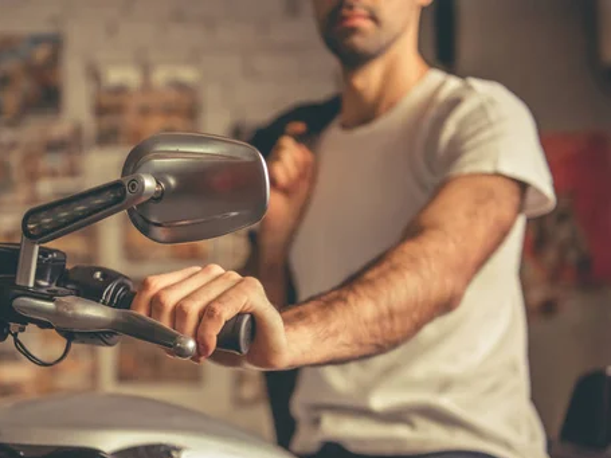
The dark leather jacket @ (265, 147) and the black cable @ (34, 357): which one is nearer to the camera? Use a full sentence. Between the dark leather jacket @ (265, 147) and the black cable @ (34, 357), the one that comes first in depth is the black cable.
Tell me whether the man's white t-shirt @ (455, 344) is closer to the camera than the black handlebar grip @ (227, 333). No.
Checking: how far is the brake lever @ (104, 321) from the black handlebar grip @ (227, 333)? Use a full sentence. The straight-line distance between the brake lever @ (104, 321) and the black handlebar grip @ (227, 333) is 0.4 ft.
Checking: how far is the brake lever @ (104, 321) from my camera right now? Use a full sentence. The brake lever @ (104, 321) lies at roughly 3.7 ft from the camera.
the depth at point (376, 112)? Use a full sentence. The distance from the camera to point (376, 112) is 6.9 ft.
